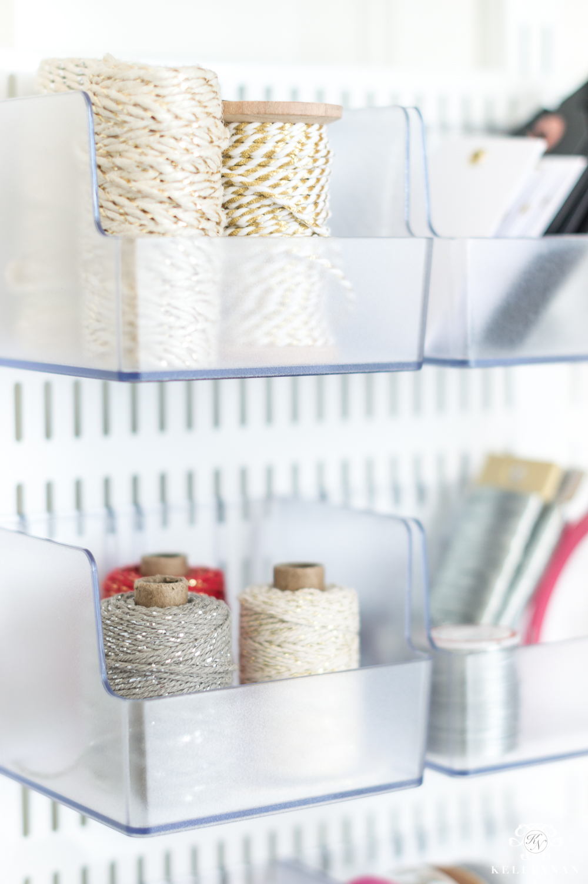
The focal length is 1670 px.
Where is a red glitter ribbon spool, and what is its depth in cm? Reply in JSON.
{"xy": [192, 575], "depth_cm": 78.6}
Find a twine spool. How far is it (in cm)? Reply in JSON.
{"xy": [156, 201], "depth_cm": 66.6}
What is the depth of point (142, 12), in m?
0.915
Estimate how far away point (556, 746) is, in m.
0.813
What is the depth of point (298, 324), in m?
0.689
